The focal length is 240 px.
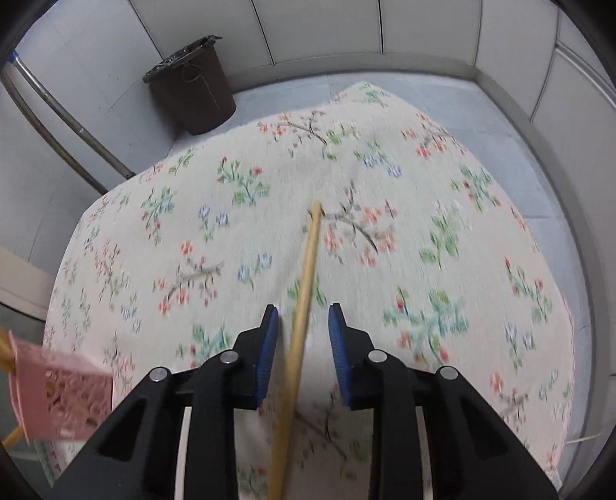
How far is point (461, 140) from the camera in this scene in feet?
1.576

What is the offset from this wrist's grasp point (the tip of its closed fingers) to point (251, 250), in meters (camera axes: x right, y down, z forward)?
(-0.033, -0.039, 0.015)

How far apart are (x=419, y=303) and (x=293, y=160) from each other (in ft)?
0.406

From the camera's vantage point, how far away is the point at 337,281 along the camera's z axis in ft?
0.417

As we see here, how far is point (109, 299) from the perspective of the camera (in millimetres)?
156

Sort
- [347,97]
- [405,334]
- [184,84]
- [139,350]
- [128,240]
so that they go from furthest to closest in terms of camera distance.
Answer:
[184,84] → [347,97] → [128,240] → [139,350] → [405,334]

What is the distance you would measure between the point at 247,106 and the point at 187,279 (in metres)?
0.782

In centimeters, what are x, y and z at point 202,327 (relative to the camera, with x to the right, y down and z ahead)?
(-6.3, 4.5, 13.3)

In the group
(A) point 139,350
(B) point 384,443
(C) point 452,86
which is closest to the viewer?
(B) point 384,443

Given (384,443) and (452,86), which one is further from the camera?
(452,86)

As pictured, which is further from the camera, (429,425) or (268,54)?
(268,54)

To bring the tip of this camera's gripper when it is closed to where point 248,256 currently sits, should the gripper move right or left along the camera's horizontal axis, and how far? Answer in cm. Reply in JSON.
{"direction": "left", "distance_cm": 3.5}

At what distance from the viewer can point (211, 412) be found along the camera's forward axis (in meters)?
0.052

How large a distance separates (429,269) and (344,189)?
7.2 cm

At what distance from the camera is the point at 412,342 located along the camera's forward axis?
10.5 centimetres

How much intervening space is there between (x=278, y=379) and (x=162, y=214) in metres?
0.154

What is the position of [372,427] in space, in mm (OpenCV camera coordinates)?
(35, 88, 93)

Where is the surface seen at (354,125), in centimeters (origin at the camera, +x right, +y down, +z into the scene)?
(3.8, -9.8, 15.9)

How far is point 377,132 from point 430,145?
0.139ft

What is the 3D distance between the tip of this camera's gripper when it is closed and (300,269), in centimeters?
2.9

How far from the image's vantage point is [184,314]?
5.42 inches

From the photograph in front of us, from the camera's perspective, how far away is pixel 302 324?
0.122 m

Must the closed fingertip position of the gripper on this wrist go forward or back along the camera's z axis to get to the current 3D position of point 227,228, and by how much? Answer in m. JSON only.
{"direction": "forward", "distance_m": 0.025}

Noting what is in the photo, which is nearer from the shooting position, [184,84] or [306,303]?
[306,303]

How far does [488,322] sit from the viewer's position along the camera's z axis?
0.319 feet

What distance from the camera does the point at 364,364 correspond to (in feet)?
0.245

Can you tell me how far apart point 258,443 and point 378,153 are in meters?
0.200
